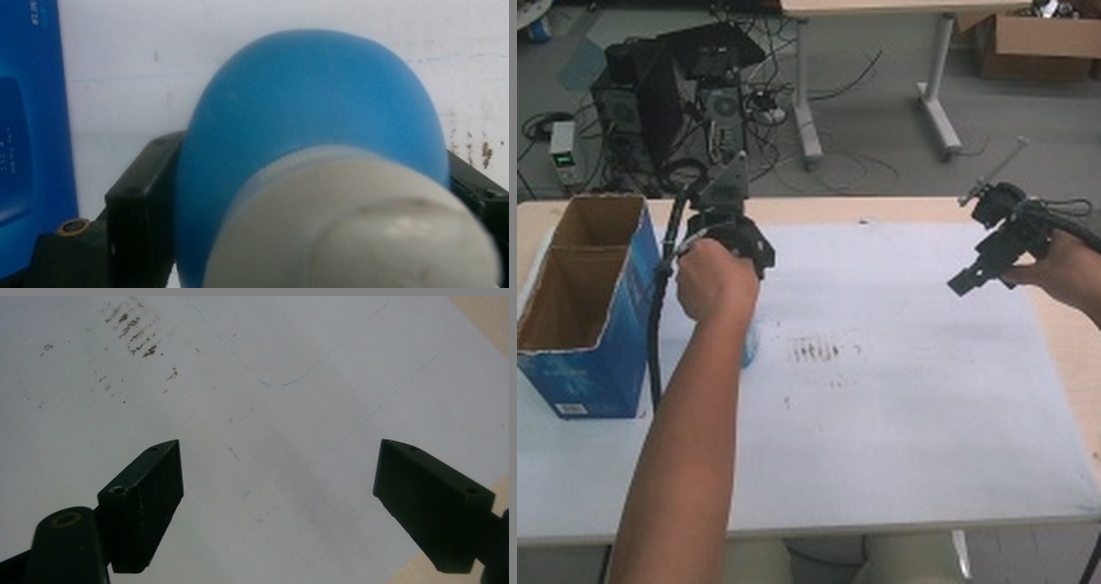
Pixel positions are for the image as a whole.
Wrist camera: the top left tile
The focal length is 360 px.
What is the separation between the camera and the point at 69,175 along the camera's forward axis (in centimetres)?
22.1

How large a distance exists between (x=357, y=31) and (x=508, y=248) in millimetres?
168

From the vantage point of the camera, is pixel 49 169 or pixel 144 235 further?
pixel 49 169

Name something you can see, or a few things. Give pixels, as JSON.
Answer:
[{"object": "bulb", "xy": [342, 242]}]

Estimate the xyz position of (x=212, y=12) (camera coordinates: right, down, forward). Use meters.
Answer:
(-0.026, -0.079, 0.214)

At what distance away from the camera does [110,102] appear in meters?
0.222

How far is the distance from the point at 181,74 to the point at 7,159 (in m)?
0.102

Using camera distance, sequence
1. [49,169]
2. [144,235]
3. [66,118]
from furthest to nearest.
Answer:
[66,118], [49,169], [144,235]

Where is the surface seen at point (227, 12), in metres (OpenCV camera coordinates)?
(-0.016, -0.079, 0.214)

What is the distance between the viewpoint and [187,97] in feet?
0.726

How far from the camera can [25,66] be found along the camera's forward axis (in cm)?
18.1

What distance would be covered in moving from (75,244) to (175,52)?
170 mm

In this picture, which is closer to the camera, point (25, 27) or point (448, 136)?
point (25, 27)

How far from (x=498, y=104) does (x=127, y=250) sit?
0.772ft

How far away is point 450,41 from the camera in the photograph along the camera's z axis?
0.705 ft

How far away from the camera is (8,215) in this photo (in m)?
0.165

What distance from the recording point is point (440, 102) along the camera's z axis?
0.220 meters

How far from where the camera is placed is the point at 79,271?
60mm
